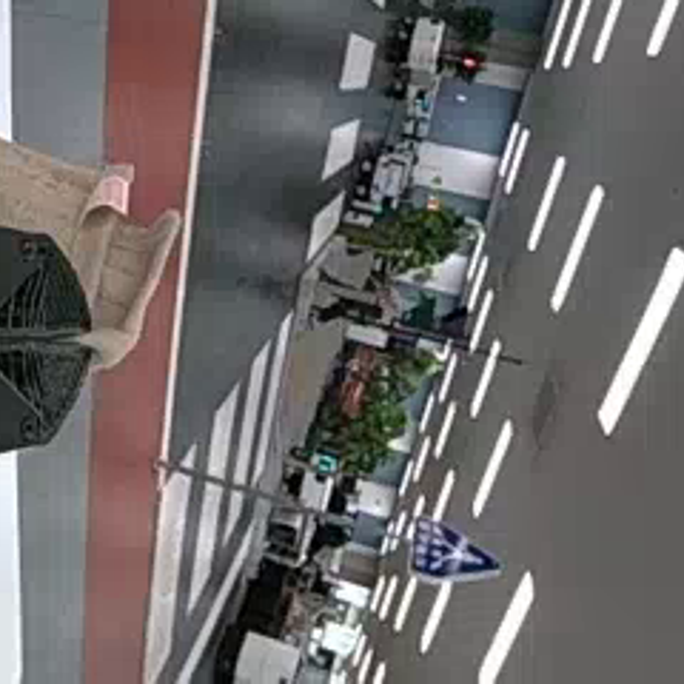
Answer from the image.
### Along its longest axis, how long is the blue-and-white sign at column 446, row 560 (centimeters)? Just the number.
44.6

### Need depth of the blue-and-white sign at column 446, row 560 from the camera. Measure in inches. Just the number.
130.5

